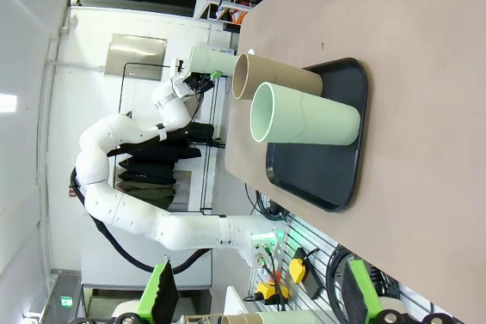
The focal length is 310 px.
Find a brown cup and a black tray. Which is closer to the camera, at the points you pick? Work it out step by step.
Brown cup: at (254, 69), depth ≈ 50.8 cm
Black tray: at (315, 172), depth ≈ 59.4 cm
Comparison: 50.8 < 59.4
Answer: brown cup
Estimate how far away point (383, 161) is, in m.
0.425
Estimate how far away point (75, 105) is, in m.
3.617
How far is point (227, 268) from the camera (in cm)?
376.3
